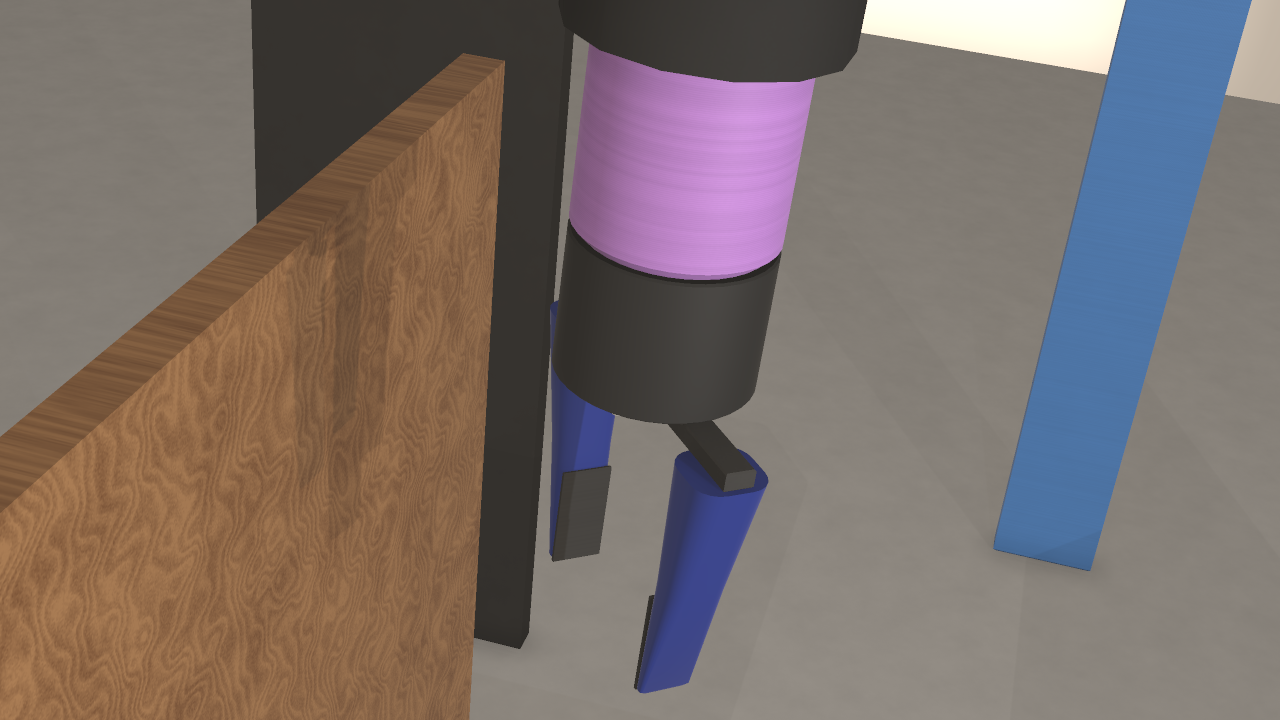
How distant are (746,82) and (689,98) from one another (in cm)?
1.5

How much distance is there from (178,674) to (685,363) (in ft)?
0.688

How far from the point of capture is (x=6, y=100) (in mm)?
3375

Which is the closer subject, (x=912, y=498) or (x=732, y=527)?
(x=732, y=527)

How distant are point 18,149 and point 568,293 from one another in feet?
9.815

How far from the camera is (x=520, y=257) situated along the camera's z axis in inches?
68.72

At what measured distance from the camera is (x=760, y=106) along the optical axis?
406 mm

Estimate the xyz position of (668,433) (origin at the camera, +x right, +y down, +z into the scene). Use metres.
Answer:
(0.043, 0.112, 2.475)

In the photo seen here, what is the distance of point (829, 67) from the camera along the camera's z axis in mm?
403

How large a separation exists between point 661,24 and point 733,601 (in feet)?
5.871

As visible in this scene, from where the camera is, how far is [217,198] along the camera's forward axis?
3.055 metres

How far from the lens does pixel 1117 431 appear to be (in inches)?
84.59

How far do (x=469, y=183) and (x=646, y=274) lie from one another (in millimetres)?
303

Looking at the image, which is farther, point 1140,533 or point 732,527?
point 1140,533

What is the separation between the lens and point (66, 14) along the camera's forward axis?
3.870m

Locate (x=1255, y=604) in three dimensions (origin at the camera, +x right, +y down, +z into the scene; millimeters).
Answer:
(844, 335, 2229)

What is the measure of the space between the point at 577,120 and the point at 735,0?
3.231 meters

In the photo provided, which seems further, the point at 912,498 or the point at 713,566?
the point at 912,498

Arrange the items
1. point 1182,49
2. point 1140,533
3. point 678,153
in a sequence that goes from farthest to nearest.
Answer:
point 1140,533 > point 1182,49 > point 678,153

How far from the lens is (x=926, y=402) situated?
8.632 ft

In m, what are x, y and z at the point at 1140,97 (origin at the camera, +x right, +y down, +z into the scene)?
(0.598, -0.314, 1.942)

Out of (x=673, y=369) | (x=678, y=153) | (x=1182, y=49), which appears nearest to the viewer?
(x=678, y=153)

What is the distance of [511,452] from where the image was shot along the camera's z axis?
6.122ft
